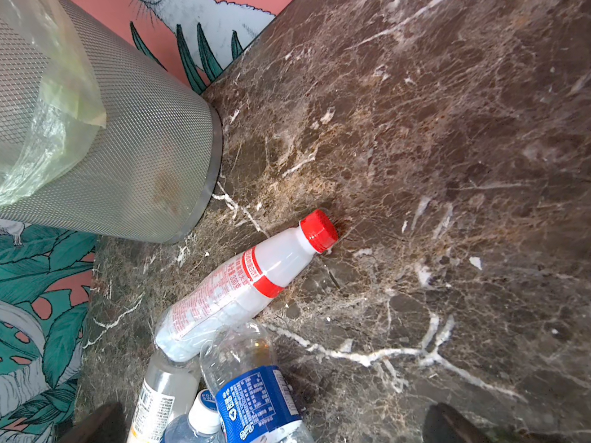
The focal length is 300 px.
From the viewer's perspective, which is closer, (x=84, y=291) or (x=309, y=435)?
(x=309, y=435)

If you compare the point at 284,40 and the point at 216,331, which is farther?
the point at 284,40

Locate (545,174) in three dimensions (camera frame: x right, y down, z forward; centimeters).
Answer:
(13.8, -2.3, 18.2)

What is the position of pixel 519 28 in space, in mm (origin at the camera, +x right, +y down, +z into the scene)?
(139, -112, 212)

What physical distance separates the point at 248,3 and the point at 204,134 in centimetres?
17.9

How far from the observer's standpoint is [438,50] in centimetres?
24.4

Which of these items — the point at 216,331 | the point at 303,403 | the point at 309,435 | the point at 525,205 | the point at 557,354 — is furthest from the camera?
the point at 216,331

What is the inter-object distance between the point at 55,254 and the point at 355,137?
743 mm

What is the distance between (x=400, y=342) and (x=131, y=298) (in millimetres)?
463

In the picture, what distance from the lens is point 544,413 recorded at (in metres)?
0.154

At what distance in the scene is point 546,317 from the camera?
0.539 ft

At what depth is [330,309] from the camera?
0.803 ft

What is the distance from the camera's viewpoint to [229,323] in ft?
0.854

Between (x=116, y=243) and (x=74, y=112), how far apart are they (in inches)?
15.98

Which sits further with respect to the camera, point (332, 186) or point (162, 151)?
point (162, 151)

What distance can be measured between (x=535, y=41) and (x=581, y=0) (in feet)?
0.079

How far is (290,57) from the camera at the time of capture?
35.9 cm

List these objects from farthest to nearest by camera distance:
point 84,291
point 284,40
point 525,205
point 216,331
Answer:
point 84,291, point 284,40, point 216,331, point 525,205

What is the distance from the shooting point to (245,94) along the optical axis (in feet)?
1.319

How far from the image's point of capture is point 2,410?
51.3 cm

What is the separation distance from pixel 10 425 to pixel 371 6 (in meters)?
0.862

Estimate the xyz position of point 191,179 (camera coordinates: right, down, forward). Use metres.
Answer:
(-0.131, -0.047, 0.372)

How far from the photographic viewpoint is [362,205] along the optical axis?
25.1 centimetres
